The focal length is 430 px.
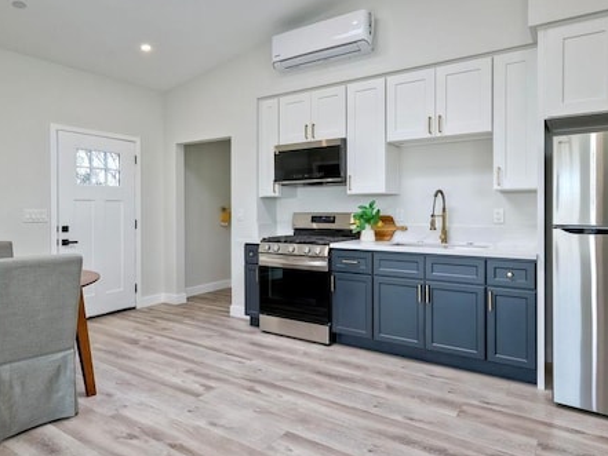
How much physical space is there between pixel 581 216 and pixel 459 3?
198cm

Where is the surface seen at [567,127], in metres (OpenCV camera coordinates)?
(1.87, -0.72, 3.13)

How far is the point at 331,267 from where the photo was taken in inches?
148

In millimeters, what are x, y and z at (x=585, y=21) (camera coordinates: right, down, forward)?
(1726, -1277, 2691)

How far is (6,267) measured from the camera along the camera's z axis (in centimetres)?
205

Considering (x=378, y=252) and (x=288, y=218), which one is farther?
(x=288, y=218)

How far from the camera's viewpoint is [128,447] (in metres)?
2.14

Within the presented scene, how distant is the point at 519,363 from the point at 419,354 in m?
0.70

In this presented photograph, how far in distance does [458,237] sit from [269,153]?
6.67 ft

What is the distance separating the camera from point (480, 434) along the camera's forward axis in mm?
2334

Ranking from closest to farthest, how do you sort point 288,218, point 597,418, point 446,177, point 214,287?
point 597,418, point 446,177, point 288,218, point 214,287

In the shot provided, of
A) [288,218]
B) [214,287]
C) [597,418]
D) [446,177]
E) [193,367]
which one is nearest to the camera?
[597,418]

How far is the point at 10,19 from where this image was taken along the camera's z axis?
337cm

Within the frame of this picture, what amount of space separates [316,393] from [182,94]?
3883 mm

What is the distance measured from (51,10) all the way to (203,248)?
3438 millimetres

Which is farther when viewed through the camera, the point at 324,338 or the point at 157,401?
the point at 324,338

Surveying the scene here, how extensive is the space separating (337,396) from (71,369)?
5.26 feet

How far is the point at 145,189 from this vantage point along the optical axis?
5098 millimetres

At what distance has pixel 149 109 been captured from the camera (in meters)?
5.13

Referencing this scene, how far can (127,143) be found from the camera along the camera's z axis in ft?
15.9

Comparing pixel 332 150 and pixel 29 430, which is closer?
pixel 29 430

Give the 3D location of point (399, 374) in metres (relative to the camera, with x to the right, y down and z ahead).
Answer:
(0.68, 1.05, 3.16)

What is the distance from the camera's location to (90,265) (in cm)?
451
